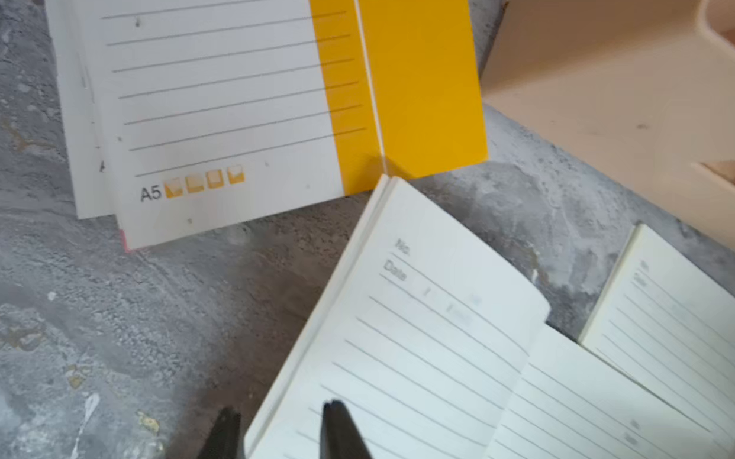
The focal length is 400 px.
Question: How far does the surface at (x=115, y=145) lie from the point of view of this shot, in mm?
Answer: 133 mm, roughly.

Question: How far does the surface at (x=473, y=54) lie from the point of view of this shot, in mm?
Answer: 193 mm, roughly.

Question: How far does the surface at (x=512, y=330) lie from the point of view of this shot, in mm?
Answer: 201 mm, roughly.

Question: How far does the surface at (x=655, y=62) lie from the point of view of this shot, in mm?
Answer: 146 mm, roughly.

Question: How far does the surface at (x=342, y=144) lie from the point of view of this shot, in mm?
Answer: 170 mm, roughly.

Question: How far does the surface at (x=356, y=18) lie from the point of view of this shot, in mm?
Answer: 166 mm, roughly.

